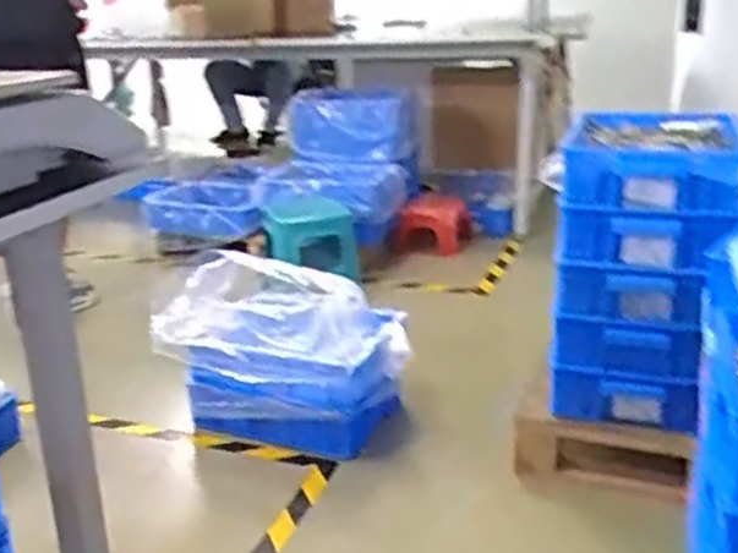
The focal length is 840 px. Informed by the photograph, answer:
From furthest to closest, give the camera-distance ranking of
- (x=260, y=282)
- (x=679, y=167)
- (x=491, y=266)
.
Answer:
(x=491, y=266) → (x=260, y=282) → (x=679, y=167)

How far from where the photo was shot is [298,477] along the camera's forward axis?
1.665 meters

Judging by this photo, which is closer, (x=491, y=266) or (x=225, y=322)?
(x=225, y=322)

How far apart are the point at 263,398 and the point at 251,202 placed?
47.32 inches

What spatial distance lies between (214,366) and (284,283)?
1.217 feet

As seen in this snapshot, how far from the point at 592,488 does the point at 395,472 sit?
379 millimetres

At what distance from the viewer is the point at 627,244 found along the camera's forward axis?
1508 mm

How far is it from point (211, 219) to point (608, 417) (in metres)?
1.660

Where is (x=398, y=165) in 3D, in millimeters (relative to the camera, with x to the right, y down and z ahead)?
(97, -369, 2814)

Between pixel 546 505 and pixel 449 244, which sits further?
pixel 449 244

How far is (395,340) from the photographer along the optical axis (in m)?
1.731

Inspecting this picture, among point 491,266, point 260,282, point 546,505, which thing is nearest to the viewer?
point 546,505

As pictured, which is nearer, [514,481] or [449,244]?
[514,481]

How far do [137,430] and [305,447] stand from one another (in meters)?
0.427

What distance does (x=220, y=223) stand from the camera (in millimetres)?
2870

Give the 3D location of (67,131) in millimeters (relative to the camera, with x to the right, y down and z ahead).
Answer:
(-324, -156, 891)

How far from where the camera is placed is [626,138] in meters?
1.630

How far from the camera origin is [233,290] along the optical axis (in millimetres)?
1927

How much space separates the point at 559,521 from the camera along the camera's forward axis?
1.568 meters

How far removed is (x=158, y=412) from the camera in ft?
7.411

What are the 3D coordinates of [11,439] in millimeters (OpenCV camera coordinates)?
(-750, 343, 1730)

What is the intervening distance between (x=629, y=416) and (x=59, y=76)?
1.236m

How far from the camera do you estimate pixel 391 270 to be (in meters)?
2.669
